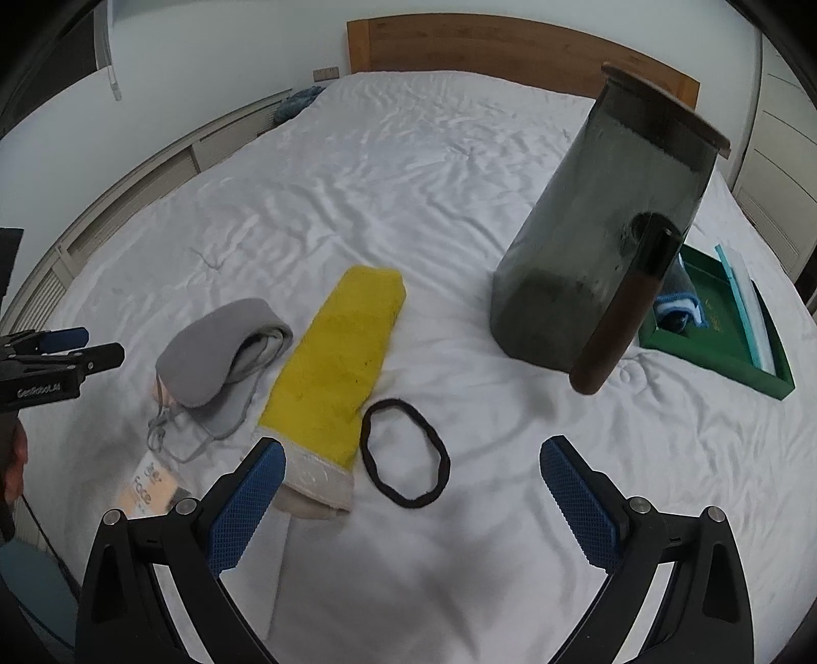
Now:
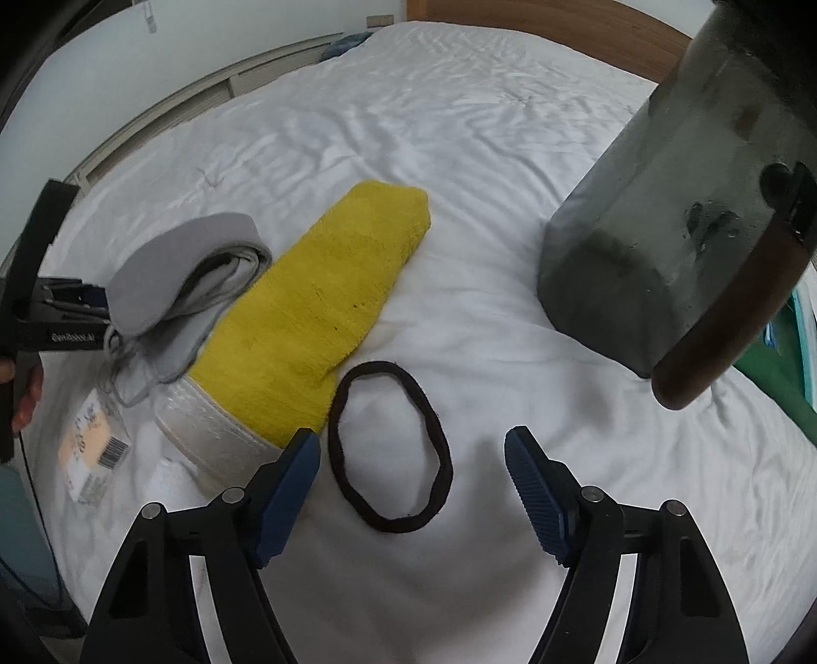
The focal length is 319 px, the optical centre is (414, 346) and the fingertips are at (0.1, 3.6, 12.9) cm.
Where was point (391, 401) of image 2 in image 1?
[400, 424]
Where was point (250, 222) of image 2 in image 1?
[267, 305]
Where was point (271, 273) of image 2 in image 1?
[302, 347]
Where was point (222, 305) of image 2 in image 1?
[258, 373]
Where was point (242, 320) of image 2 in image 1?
[291, 383]
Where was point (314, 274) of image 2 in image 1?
[333, 344]
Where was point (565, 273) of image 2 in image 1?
[512, 308]
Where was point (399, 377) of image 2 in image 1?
[403, 407]
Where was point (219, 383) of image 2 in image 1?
[286, 425]
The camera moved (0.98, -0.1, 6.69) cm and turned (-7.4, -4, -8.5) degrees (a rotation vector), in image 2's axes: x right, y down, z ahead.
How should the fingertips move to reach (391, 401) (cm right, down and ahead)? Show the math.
Match in image 1: (400, 424)
Lens distortion: small
Corrected for the turn = (400, 424) rotated by (7.4, 4, 8.5) degrees = (414, 380)
Parallax in x = 414 - 391 = 23 px
Pixels from centre = 414 - 414 = 0 px
Depth = (focal length * move right - pixels from centre * move ahead) / parallax = (319 * 0.98 - 0 * 6.69) / 23 = (312.62 - 0) / 23 = 312.62 / 23 = 13.6 cm
Right of the camera = (x - centre x) * depth / focal length = (391 - 414) * 13.6 / 319 = -1.0 cm
Down from the camera = (y - centre y) * depth / focal length = (401 - 346) * 13.6 / 319 = 2.3 cm
From the fingertips = (right, down, depth) - fingertips = (-1.0, 2.3, 13.6) - (0.1, 3.6, 12.9) = (-1.1, -1.3, 0.7) cm
If I closed now, would that point be between the fingertips? maybe
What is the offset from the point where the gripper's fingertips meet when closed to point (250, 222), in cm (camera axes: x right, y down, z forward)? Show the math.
Match in image 1: (267, 305)
Lens distortion: too large to triangulate
Depth ≈ 17.9 cm
Right of the camera ≈ -10.9 cm
Down from the camera ≈ -8.2 cm
From the fingertips = (right, down, depth) - fingertips = (-10.9, -8.2, 17.9) - (0.1, 3.6, 12.9) = (-11.0, -11.8, 5.0) cm
If I closed now, would that point be between the fingertips? no
